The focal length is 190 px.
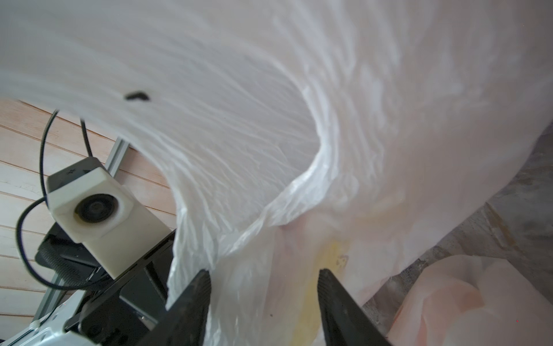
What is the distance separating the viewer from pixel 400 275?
271mm

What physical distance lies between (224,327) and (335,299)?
0.172 ft

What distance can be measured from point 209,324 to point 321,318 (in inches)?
2.08

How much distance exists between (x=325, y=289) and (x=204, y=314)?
2.09 inches

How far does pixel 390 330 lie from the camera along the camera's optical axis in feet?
0.643

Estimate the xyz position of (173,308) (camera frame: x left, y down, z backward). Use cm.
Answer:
(3.2, 4.5, -6.7)

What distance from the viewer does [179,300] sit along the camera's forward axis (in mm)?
71

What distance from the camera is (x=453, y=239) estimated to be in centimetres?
23.8

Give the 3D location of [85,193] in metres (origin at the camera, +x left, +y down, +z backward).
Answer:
(0.102, 0.012, -0.109)

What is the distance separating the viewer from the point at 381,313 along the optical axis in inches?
10.69

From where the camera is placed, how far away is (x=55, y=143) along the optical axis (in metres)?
0.494

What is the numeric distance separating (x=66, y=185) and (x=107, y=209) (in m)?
0.030

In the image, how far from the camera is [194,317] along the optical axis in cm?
6.6

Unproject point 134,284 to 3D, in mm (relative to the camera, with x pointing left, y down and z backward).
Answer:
(86, 70, -127)

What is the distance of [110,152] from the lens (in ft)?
1.702

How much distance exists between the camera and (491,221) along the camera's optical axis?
8.54 inches
